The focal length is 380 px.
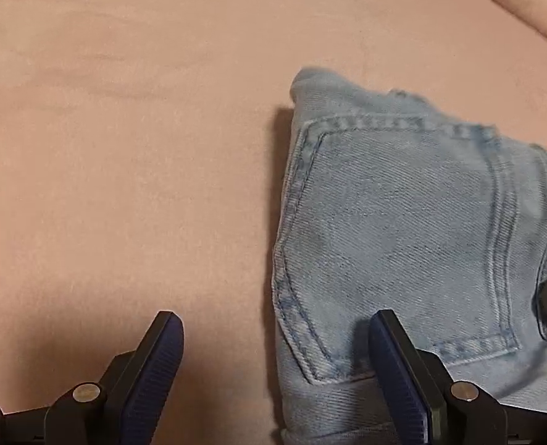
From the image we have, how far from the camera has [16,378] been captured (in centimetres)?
10.8

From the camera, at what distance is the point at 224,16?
0.803 ft

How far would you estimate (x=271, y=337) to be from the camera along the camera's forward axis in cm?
14.6

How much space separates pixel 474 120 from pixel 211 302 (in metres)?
0.26

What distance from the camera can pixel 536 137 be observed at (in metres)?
0.32

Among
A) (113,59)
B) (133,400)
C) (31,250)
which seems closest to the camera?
(133,400)

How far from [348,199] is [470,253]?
0.06 m

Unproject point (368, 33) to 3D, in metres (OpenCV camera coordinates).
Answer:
(0.082, -0.164, 0.295)

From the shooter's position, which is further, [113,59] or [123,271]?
[113,59]

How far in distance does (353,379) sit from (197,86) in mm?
168

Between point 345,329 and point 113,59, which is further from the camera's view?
point 113,59

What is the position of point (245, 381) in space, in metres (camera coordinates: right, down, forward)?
(-0.011, 0.059, 0.135)

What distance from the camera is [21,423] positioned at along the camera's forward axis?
6.4cm

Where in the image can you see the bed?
(67,105)

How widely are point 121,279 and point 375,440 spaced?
109 mm

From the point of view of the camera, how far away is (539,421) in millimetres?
65

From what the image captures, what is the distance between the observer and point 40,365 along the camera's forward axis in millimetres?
113

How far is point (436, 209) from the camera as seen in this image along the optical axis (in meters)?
0.15
